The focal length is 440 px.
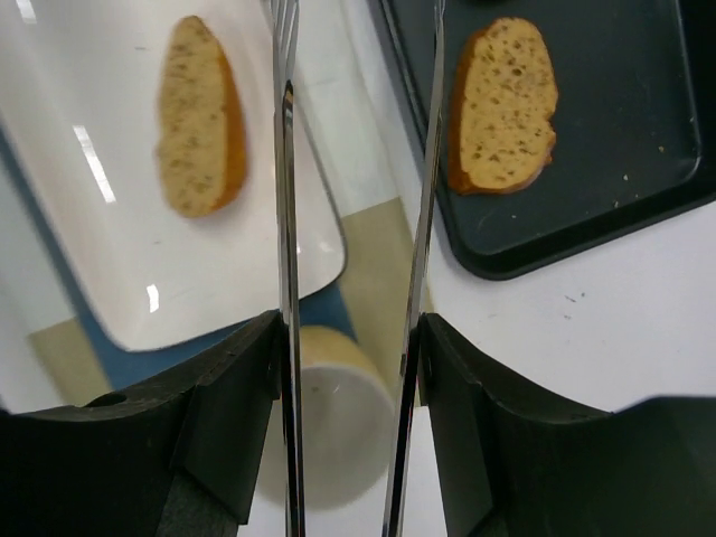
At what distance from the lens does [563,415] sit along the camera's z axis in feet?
0.211

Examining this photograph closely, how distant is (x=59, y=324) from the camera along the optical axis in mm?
270

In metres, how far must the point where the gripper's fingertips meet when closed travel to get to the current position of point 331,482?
0.127

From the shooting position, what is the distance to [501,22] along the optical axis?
0.908 feet

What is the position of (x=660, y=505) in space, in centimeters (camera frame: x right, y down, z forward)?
(2.2, 1.8, 3.3)

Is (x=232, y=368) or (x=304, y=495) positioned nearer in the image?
(x=232, y=368)

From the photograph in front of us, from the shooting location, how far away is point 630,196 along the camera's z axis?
338mm

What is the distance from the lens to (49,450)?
1.84 inches

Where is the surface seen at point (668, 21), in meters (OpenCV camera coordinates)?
(0.223, -0.180, 0.322)

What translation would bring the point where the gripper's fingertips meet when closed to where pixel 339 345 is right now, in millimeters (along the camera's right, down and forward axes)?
(-10, 25, 91)

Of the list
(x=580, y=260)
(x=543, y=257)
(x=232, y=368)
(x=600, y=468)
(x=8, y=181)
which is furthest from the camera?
(x=580, y=260)

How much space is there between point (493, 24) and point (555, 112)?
80 mm

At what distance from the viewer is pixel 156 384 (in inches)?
3.39

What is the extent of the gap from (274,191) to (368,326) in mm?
111

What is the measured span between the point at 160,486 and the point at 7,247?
0.272 m

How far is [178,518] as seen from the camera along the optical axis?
7.5 cm

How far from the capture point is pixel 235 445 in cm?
10.1

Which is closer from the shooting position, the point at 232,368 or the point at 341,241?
the point at 232,368

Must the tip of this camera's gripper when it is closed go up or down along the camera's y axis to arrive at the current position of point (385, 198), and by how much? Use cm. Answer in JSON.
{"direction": "up", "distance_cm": 6.3}

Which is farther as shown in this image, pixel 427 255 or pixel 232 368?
pixel 427 255

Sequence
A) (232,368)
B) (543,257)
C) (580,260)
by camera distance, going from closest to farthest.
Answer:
(232,368) → (543,257) → (580,260)

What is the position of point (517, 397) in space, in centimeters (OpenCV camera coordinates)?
(2.7, 2.4, 7.8)

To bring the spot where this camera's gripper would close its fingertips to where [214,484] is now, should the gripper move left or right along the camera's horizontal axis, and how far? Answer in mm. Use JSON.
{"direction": "left", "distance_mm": 25}

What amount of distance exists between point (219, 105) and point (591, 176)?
10.49 inches

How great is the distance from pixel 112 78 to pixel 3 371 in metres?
0.197

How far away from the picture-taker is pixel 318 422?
24.4cm

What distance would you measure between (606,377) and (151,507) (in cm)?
37.9
